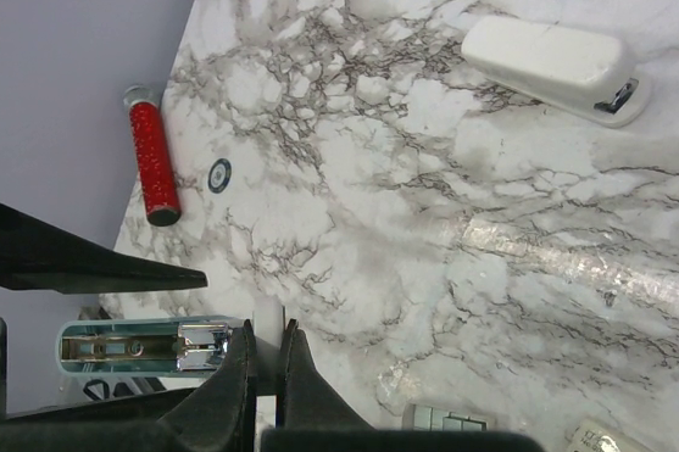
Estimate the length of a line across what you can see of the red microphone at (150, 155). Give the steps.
Physical span ≈ 3.8 cm
Opposite edges: (137, 158), (167, 152)
Apparent span = √((167 - 137)² + (158 - 152)²) = 31 px
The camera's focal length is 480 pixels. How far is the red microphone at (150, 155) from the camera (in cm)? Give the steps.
Distance = focal length · physical span / apparent span = 480 · 3.8 / 31 = 58.8 cm
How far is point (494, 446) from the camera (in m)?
0.03
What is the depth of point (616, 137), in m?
0.26
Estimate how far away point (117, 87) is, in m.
0.66
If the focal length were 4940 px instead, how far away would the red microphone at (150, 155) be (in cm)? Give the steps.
Distance = focal length · physical span / apparent span = 4940 · 3.8 / 31 = 605.5 cm
